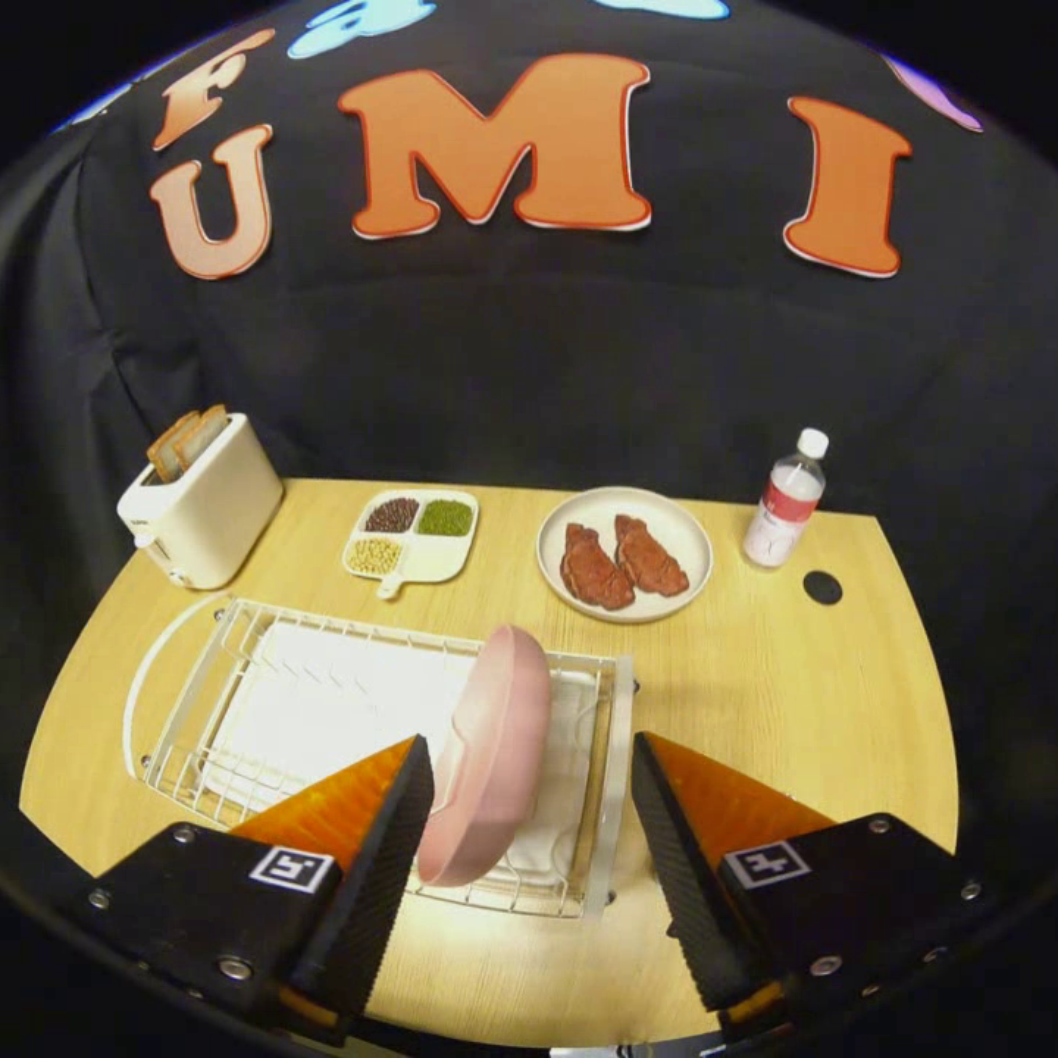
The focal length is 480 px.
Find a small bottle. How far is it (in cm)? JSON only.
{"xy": [791, 494], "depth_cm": 42.2}
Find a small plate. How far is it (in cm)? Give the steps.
Pixel: (589, 509)
Edges: (537, 554), (711, 554)
Size in the image = 711 − 537 = 174 px
Physical size ≈ 19.4 cm
Depth = focal length × physical size ÷ size in the image = 480 × 19.4 ÷ 174 = 53.5 cm
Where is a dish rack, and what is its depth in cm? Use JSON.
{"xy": [315, 688], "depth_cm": 39.5}
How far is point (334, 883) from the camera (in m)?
0.062
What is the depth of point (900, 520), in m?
0.592
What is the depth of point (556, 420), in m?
0.623
